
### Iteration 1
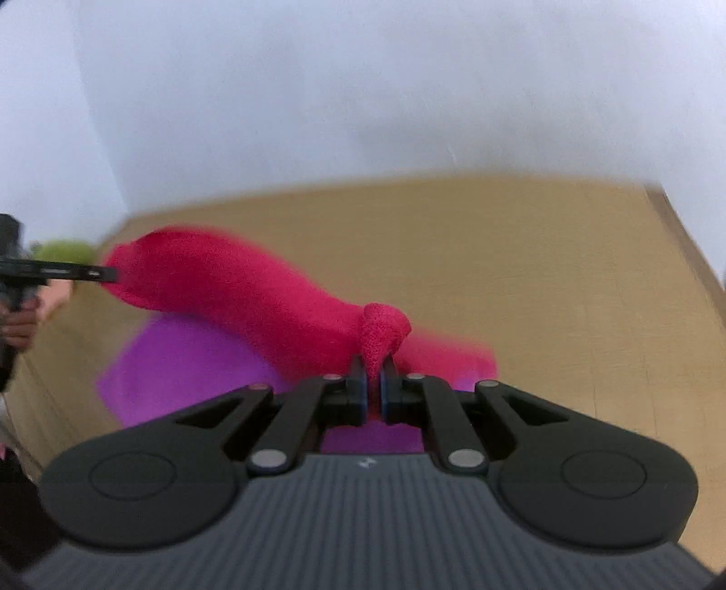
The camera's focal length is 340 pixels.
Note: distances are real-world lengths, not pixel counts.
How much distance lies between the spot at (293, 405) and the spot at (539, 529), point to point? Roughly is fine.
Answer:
around 7 cm

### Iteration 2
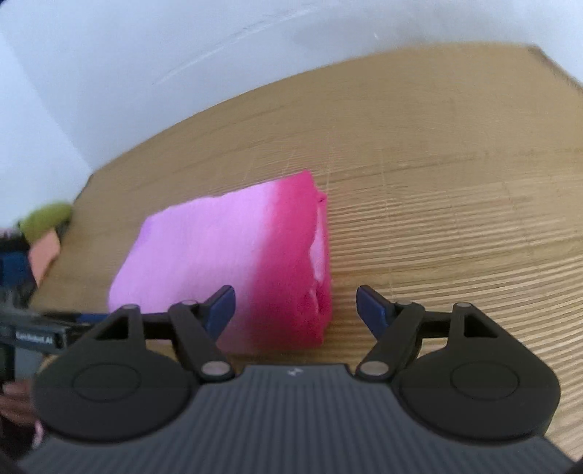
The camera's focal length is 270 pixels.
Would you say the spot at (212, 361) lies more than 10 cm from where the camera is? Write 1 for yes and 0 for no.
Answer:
0
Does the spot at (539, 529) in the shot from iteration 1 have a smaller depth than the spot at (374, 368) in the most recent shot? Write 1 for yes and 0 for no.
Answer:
1
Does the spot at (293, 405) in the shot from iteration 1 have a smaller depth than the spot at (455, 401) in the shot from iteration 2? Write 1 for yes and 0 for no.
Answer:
0
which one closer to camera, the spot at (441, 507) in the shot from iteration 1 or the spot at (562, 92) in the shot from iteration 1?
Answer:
the spot at (441, 507) in the shot from iteration 1
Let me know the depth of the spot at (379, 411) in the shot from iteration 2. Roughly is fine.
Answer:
around 5 cm
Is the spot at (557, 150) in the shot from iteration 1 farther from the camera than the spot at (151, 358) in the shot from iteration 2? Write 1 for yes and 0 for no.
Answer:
1
